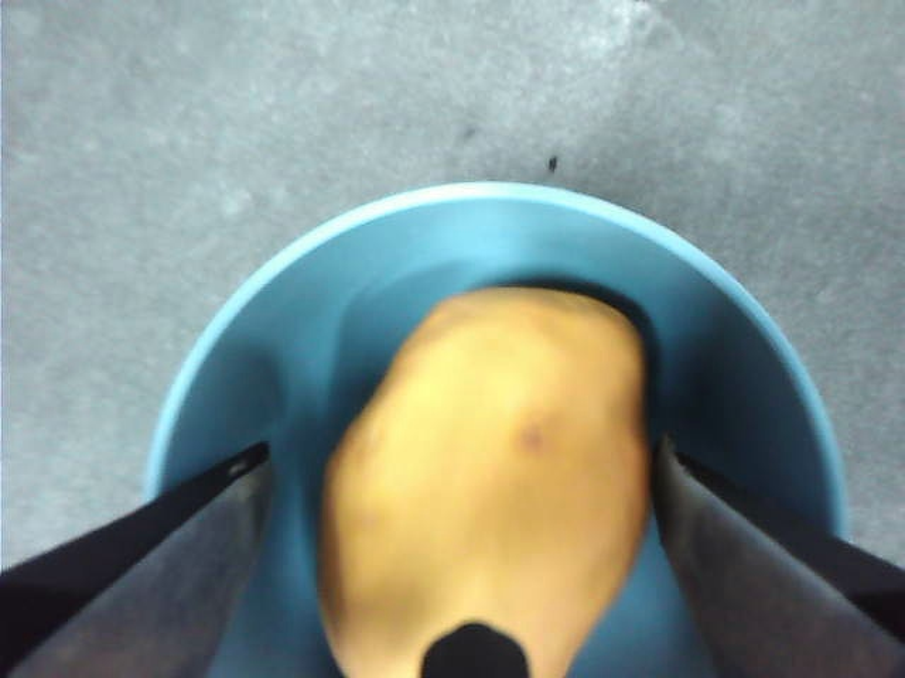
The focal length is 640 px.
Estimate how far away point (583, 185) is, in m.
0.174
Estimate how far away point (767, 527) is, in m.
0.097
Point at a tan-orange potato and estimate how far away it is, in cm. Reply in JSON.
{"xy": [487, 480], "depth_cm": 10.8}
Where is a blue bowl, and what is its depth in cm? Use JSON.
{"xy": [284, 326], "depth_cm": 12.9}
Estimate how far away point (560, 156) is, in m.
0.175
